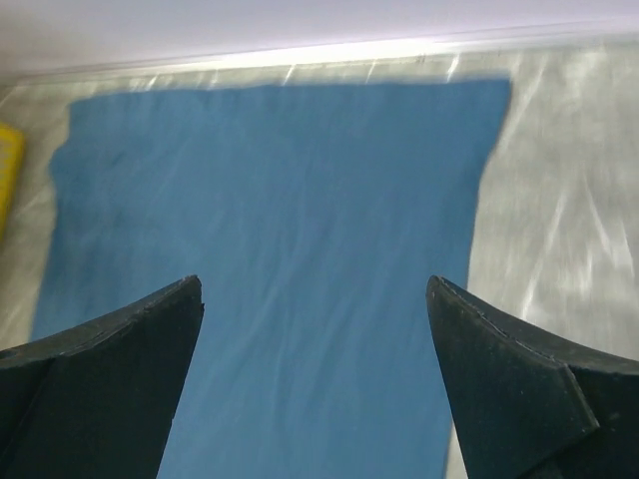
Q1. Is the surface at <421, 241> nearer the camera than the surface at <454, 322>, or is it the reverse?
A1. surface at <454, 322>

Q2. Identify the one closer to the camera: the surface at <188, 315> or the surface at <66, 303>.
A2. surface at <188, 315>

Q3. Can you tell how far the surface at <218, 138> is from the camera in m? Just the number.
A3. 0.393

